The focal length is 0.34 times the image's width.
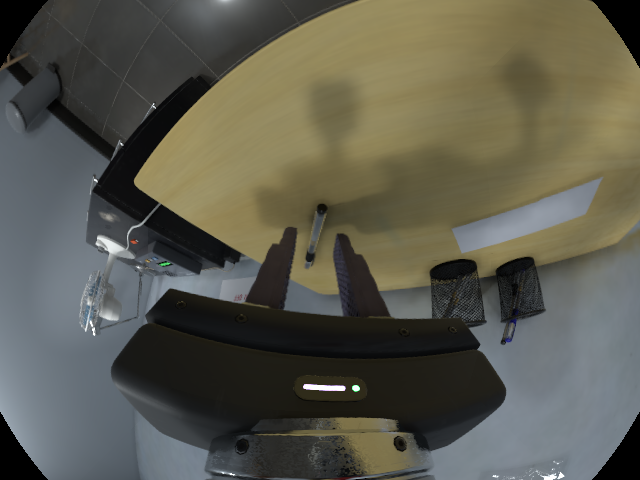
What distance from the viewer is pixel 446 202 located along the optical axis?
0.170m

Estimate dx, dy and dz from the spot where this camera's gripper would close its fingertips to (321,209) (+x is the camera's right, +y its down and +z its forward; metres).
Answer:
(0.006, -0.028, -0.020)

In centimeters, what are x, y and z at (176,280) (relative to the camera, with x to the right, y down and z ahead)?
(-74.1, 20.9, 94.9)

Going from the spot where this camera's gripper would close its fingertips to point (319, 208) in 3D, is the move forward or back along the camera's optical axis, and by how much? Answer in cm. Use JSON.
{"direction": "back", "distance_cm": 2.0}

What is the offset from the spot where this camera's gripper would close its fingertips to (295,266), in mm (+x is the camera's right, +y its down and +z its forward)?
(-34, 40, 135)

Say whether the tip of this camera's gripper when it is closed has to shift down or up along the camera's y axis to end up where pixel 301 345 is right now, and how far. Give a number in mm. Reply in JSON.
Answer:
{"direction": "down", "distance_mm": 31}

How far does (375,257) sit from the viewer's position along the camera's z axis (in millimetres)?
287

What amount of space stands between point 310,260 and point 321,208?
11.3 cm

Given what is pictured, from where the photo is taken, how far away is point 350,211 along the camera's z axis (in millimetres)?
199

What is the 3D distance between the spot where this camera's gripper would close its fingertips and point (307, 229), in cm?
3.2

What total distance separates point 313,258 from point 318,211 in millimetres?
120

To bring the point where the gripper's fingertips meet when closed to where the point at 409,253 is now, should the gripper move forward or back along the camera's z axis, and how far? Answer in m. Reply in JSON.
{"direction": "forward", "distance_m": 0.060}

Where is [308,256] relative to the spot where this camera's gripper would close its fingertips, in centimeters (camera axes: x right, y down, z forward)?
(-1.0, 1.9, 6.8)

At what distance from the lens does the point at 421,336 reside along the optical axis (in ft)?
0.231

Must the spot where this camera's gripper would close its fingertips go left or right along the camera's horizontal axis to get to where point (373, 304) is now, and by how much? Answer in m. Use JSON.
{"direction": "right", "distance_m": 0.031}

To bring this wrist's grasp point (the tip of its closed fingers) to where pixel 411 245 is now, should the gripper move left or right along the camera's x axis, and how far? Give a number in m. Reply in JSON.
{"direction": "right", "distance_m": 0.115}

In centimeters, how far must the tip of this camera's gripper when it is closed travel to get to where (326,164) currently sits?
8.1

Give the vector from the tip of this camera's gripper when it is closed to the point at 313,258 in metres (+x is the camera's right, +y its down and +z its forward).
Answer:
(-0.005, 0.023, 0.090)

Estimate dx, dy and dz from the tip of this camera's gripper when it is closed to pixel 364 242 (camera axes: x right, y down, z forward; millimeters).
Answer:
(56, 1, 43)
